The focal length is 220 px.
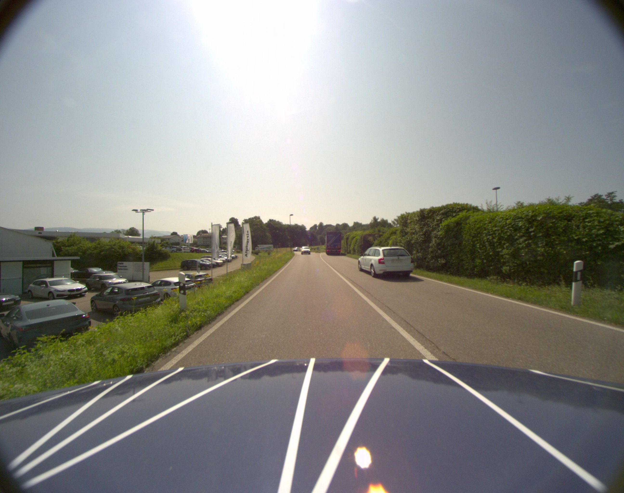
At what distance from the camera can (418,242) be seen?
12.1m

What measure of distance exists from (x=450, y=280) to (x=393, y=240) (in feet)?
24.6

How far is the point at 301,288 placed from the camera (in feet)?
29.6

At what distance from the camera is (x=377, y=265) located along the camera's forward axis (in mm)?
9675

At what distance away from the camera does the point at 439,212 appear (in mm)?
10878

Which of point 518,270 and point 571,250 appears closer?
point 571,250

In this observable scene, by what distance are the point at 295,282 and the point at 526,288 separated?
27.3 ft

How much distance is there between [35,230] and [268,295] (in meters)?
75.7

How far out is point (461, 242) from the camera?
9.34m

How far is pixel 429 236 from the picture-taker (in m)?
11.3

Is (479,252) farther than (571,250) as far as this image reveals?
Yes

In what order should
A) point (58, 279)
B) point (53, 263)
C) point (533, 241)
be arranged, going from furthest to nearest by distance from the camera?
point (53, 263) > point (58, 279) > point (533, 241)

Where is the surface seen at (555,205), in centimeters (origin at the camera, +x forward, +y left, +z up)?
(729, -805, 143)

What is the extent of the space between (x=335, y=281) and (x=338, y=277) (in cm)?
142

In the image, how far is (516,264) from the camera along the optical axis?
701 cm

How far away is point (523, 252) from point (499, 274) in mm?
1199

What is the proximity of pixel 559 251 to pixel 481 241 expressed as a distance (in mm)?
2325

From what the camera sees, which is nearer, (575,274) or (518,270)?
(575,274)

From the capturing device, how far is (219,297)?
6.65m

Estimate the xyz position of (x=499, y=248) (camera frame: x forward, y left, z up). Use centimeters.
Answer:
(759, -645, 1)

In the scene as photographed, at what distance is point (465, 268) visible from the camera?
9182 mm

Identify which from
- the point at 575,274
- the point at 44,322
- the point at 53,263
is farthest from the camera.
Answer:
the point at 53,263

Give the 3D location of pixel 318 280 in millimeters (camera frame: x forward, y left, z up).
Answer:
(10857, -258, -1561)
